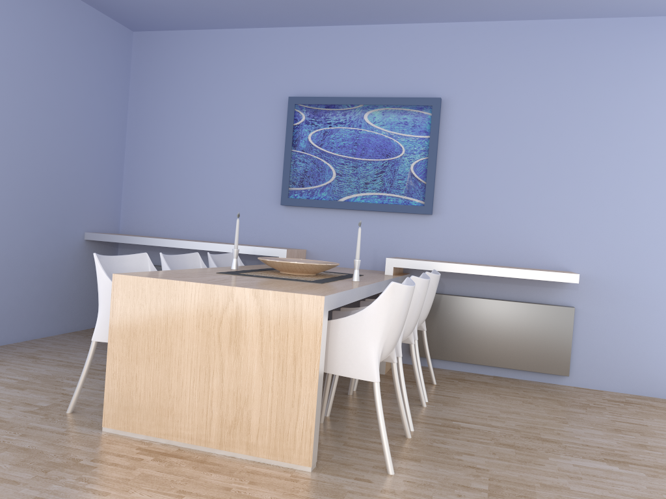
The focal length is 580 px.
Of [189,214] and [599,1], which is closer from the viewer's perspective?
[599,1]

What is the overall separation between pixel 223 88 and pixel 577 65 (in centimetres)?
286

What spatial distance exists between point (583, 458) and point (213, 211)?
3.48m

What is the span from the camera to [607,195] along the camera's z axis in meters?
4.18

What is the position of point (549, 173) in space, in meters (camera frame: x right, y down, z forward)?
(1.61, -0.57, 4.28)

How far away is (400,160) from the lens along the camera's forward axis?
4.52 m

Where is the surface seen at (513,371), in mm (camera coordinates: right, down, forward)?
(1362, 920, 4352)

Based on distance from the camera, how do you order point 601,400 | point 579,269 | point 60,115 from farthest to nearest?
point 60,115 → point 579,269 → point 601,400

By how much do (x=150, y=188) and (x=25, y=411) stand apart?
109 inches

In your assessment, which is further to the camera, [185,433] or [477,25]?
[477,25]

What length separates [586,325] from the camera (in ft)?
13.8

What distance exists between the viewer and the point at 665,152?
4071 millimetres

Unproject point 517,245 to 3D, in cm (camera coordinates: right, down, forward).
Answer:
(139, -3, 435)

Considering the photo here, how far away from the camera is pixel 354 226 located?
15.4 feet

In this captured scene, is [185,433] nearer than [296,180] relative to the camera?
Yes

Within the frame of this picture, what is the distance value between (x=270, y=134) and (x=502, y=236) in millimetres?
2080

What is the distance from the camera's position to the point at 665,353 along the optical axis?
4069 millimetres

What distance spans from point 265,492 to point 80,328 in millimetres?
3381

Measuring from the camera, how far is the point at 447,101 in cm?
449

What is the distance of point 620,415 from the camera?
3549mm

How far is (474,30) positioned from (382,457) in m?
3.33

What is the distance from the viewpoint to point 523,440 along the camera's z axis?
9.65 feet

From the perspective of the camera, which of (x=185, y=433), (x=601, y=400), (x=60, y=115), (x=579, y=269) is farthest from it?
(x=60, y=115)
